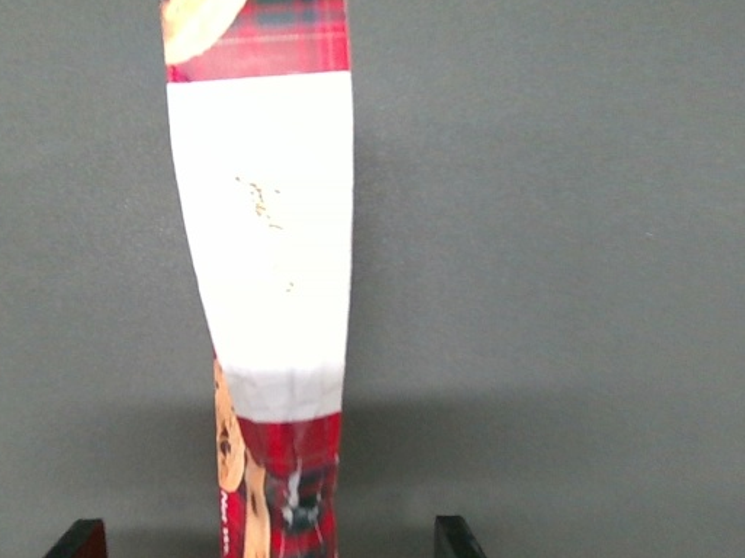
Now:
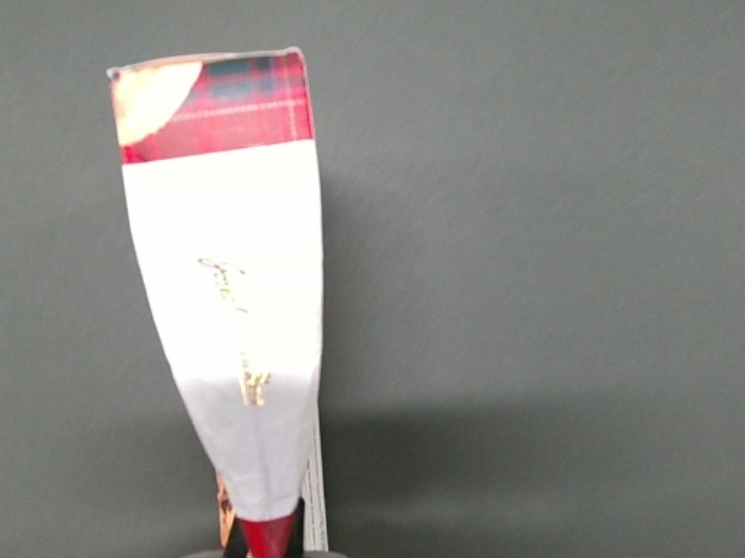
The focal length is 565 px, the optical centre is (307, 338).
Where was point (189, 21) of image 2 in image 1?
out of view
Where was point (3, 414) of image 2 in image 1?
[33, 317]
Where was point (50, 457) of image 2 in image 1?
[79, 361]
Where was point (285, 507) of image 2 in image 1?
moved
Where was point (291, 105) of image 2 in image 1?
moved
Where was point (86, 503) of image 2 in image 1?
[114, 409]
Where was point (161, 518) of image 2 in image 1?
[190, 425]
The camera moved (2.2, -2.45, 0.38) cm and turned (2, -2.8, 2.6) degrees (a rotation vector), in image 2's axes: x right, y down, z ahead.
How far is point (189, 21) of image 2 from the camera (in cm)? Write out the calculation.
Match in image 1: out of view, so can't triangulate
Depth by eye ≈ 19.8 cm
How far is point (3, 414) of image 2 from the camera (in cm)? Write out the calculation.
Match in image 1: (33, 317)
Lens distortion: small
With the camera's turn undone = (33, 317) rotated by (-2, 2.8, -2.6) degrees = (66, 349)
Parallax in y = 349 - 414 = -65 px
Pixels from centre = 349 - 338 = 11 px
Depth = (focal length · move down - pixels from centre · move ahead) / parallax = (565 · (-2.45) - 11 · 0.38) / (-65) = (-1384.25 - 4.18) / (-65) = -1388.43 / (-65) = 21.4 cm
